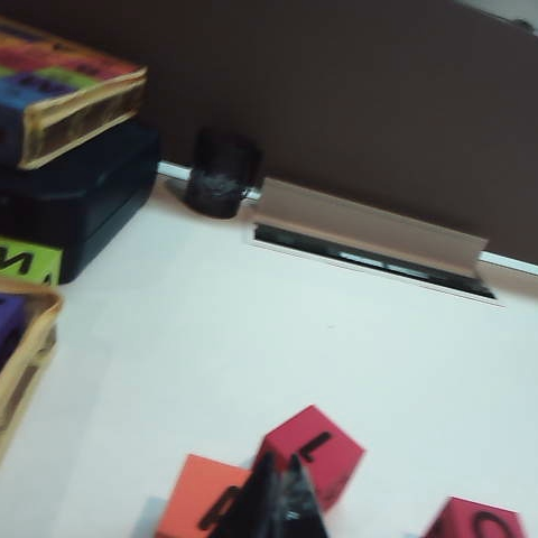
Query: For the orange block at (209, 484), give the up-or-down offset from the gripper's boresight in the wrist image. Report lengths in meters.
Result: down 0.162
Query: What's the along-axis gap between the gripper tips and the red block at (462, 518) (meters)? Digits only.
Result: 0.142
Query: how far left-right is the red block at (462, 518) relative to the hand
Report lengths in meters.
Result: right 0.092
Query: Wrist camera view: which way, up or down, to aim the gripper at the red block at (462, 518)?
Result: down
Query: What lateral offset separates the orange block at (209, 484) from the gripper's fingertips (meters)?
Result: left 0.058
